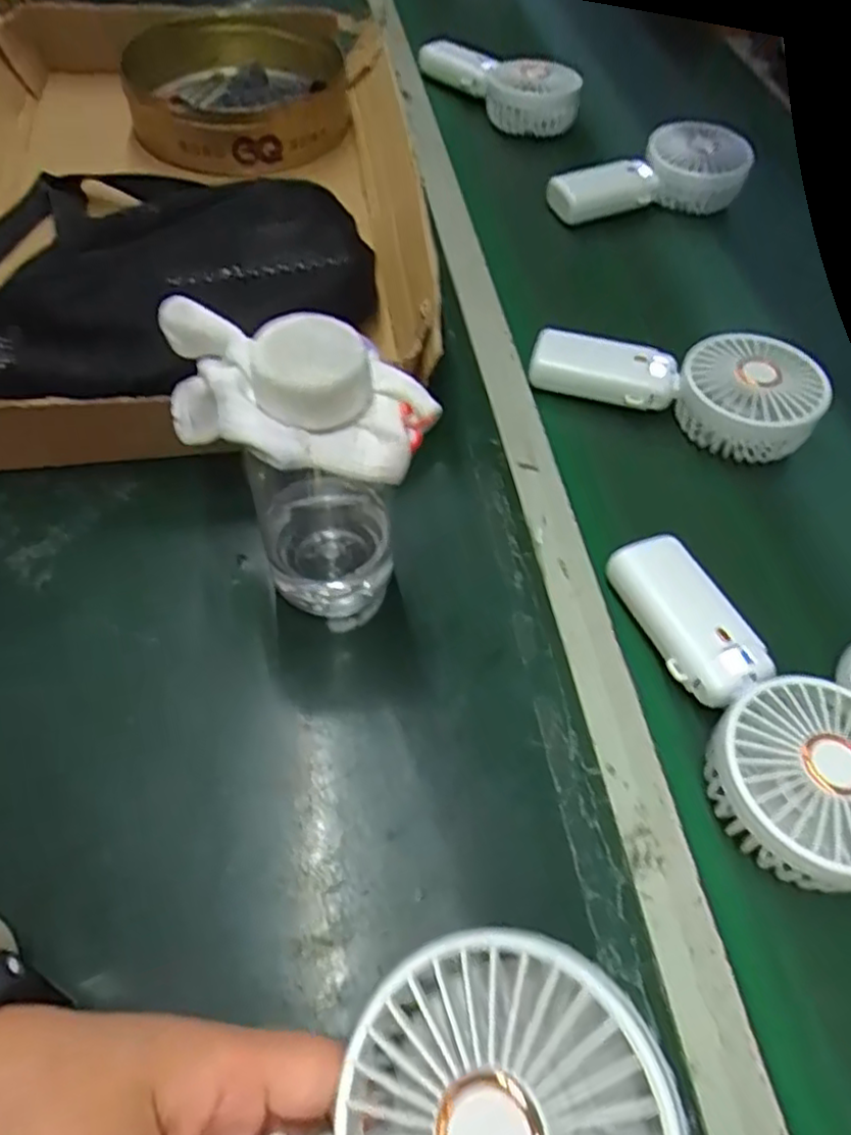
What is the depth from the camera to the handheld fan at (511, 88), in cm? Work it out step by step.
Edges: (421, 73), (579, 105)
Real span parallel to the image plane ~ 16.6 cm
Span in pixels = sqrt((579 - 421)**2 + (105 - 73)**2) = 161 px
Focal length ~ 690 px
Depth = focal length * real span / span in pixels = 690 * 16.6 / 161 = 71.1 cm
